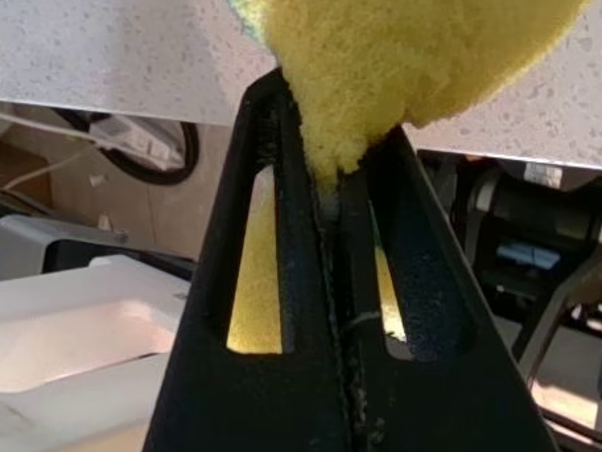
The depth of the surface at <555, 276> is 107 centimeters.
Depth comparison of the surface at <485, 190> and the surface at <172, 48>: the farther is the surface at <485, 190>.
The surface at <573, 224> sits 111 centimeters from the camera.
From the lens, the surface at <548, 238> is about 112 centimeters away.
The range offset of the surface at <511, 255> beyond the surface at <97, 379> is 77 centimeters.
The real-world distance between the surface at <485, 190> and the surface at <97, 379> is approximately 89 centimeters.
